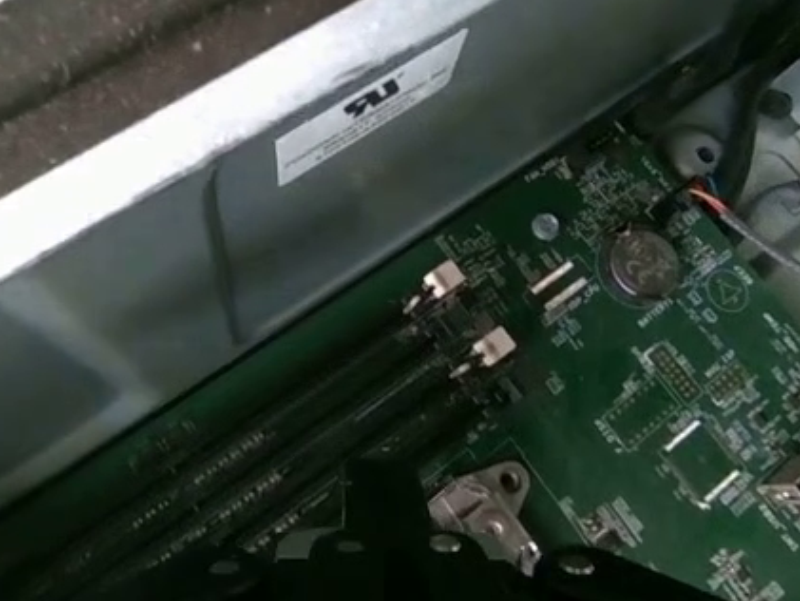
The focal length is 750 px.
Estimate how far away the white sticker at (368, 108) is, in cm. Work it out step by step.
Actual span ≈ 3.0 cm
Edges: (277, 164), (459, 53)
Span in the image = sqrt((459 - 277)^2 + (164 - 53)^2) = 213 px
Distance from the camera = focal length * actual span / span in the image = 750 * 3.0 / 213 = 10.6 cm
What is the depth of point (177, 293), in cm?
11.9
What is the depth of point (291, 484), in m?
0.181
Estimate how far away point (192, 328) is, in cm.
14.3
